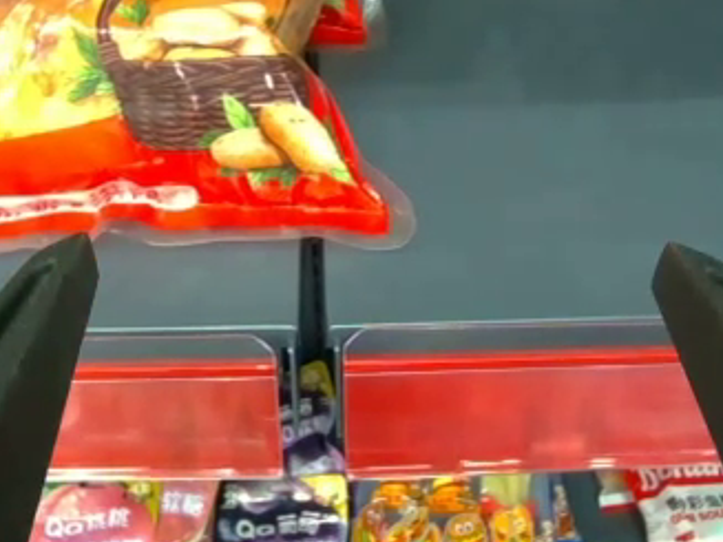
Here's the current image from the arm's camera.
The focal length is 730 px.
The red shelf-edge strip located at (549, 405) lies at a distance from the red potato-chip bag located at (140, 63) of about 21.7 centimetres.
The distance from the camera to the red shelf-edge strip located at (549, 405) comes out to 28.7 centimetres.
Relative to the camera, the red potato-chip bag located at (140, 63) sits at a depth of 29.8 centimetres.
